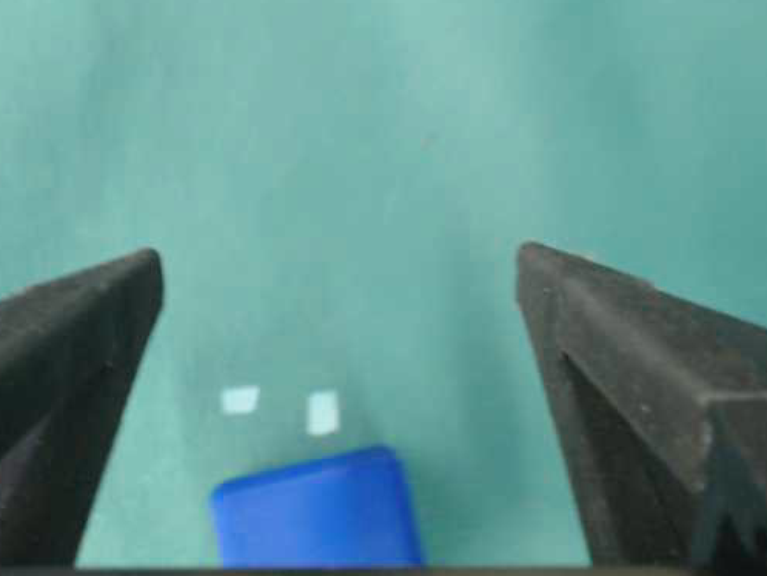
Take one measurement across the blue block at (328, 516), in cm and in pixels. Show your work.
Real size ≈ 4.5 cm
Endpoints: (216, 535), (414, 502)
Size in the image = √((414 - 216)² + (535 - 502)²) = 201 px
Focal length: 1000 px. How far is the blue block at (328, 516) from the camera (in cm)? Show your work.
Depth = focal length × real size / size in the image = 1000 × 4.5 / 201 = 22.4 cm
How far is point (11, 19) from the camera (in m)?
0.260
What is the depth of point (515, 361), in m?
0.251
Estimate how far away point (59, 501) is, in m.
0.122
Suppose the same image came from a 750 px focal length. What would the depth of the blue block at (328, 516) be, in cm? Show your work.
Depth = focal length × real size / size in the image = 750 × 4.5 / 201 = 16.8 cm
